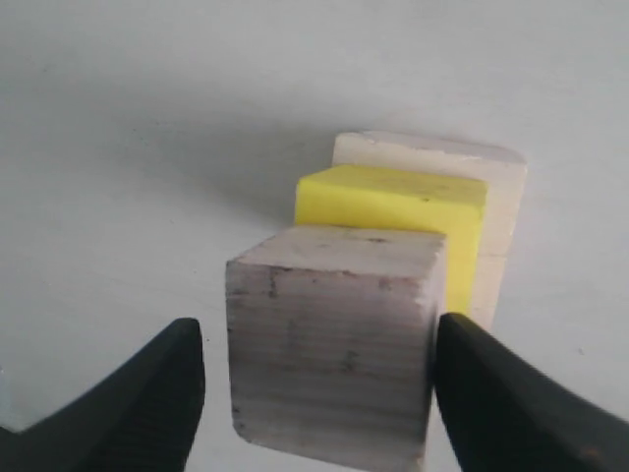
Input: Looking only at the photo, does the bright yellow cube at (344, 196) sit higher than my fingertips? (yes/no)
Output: yes
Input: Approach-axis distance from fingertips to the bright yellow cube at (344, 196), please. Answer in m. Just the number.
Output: 0.050
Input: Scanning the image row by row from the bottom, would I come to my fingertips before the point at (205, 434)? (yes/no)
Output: no
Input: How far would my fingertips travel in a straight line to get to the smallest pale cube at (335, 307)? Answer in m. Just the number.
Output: 0.014
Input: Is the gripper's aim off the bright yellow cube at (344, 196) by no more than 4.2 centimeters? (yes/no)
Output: yes
